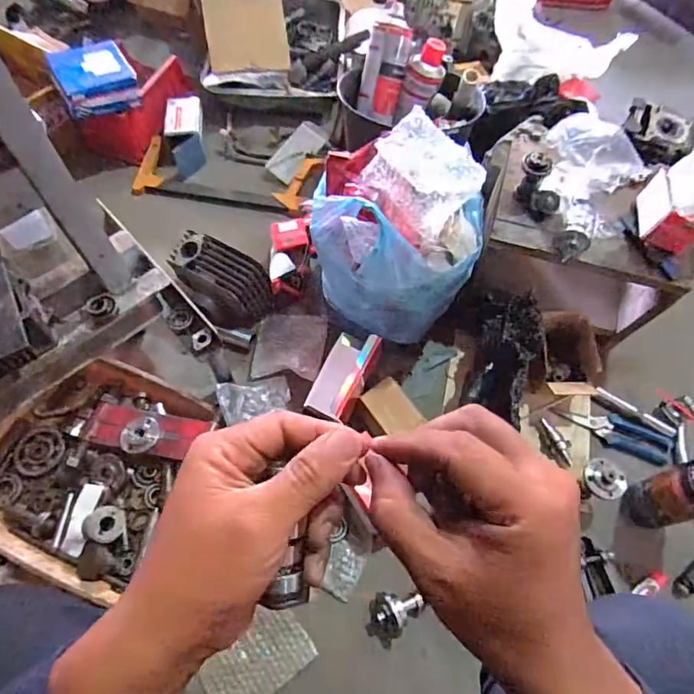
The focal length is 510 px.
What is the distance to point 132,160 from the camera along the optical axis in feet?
3.52

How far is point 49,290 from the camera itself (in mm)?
646

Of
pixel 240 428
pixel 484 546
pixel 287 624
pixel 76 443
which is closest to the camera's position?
pixel 484 546

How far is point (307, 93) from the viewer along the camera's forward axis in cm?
106.7

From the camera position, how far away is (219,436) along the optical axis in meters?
0.26

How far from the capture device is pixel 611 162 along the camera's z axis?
0.73 meters

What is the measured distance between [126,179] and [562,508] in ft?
3.67

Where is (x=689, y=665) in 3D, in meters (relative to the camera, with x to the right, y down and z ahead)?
(0.253, 0.235, 0.374)

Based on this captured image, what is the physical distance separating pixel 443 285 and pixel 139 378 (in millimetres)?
486

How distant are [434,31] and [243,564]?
49.08 inches

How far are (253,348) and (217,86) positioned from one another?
0.61 metres

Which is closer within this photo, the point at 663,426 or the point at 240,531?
the point at 240,531

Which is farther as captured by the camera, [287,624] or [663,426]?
[663,426]

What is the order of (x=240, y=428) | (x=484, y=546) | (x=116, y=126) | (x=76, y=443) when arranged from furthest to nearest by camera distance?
(x=116, y=126), (x=76, y=443), (x=240, y=428), (x=484, y=546)

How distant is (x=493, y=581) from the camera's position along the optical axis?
21.3 centimetres

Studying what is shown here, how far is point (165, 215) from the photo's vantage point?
114.7 cm

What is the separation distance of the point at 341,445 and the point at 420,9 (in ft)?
3.97

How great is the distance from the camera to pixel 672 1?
1.35 m

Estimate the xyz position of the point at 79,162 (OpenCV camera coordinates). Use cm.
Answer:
(-54.4, -37.5, 102.9)

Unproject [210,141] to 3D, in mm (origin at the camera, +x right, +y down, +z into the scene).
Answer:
(-300, -451, 1110)

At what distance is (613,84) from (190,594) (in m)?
1.34

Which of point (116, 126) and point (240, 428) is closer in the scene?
point (240, 428)

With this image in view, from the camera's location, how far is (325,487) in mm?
235
